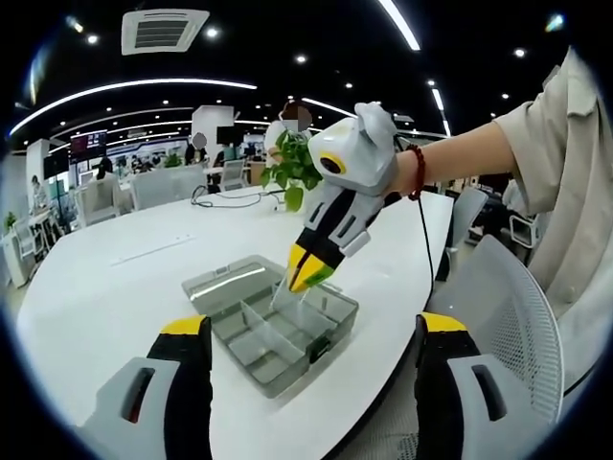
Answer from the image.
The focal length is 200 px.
### Camera distance of the box at pixel (240, 335), in m? Digits only.
0.23

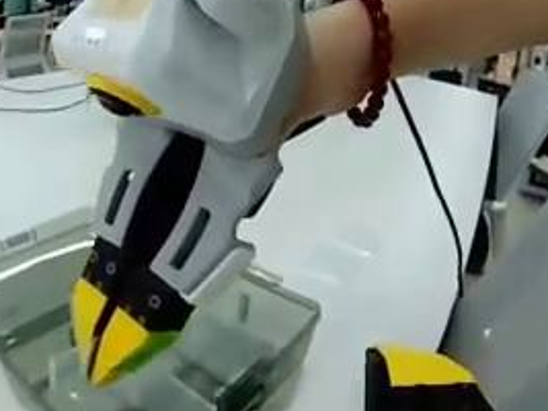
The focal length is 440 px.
### Camera distance of the point at (491, 225), in m? Digits only.
1.13

